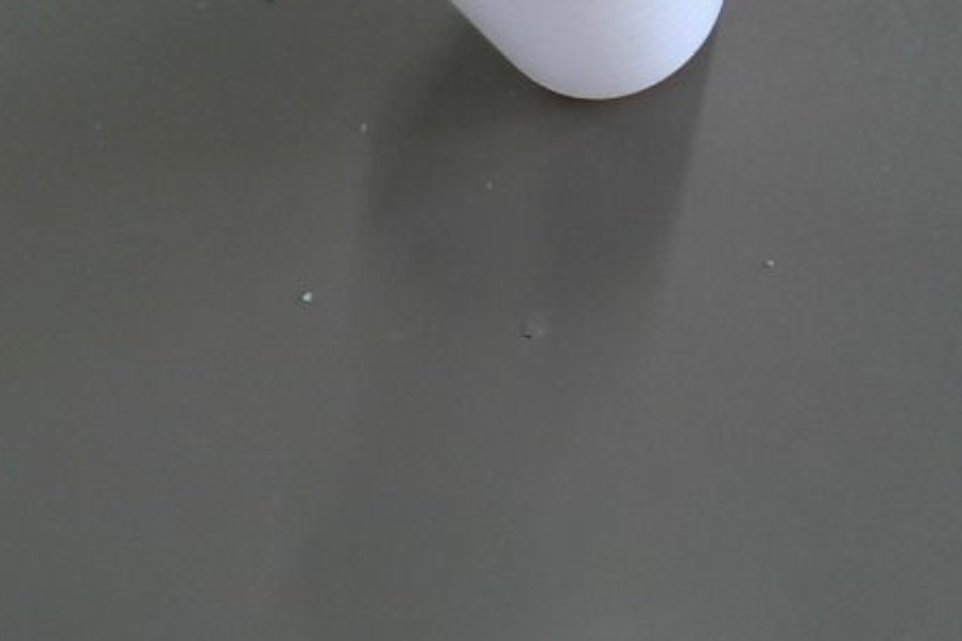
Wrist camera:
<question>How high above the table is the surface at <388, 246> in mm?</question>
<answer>0 mm</answer>
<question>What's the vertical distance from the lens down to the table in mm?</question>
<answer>225 mm</answer>
